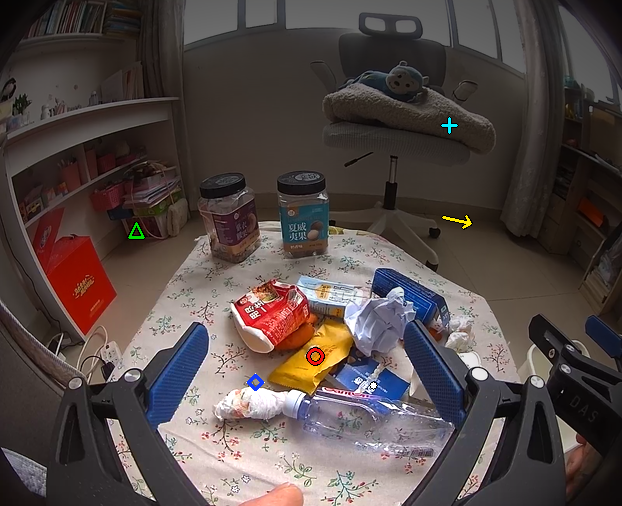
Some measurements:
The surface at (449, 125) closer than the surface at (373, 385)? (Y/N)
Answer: N
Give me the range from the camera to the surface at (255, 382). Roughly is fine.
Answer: 11 in
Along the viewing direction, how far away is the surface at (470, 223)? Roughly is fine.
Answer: 48 in
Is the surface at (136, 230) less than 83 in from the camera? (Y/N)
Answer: Y
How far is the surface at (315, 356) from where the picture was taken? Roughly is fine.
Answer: 11 in
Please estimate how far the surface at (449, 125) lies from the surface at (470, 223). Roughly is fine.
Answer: 37 in
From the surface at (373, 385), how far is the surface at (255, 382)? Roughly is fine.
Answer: 6 in
